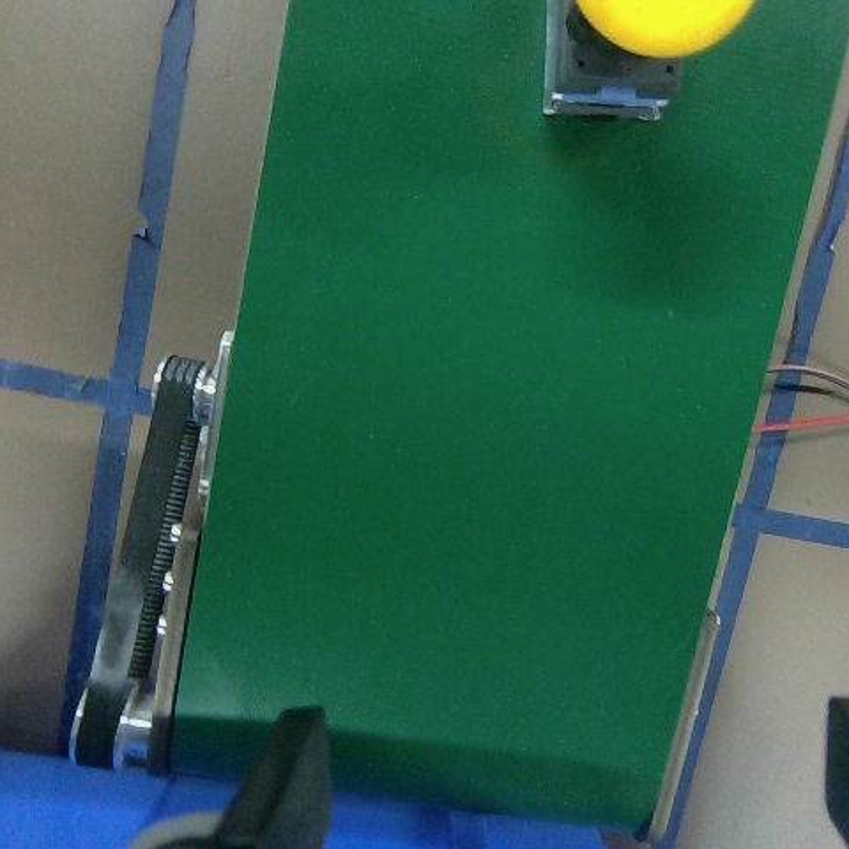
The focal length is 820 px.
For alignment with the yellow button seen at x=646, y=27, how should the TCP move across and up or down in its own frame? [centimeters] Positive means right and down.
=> (1.5, -13.6)
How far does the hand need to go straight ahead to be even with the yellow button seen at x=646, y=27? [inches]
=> 0.8
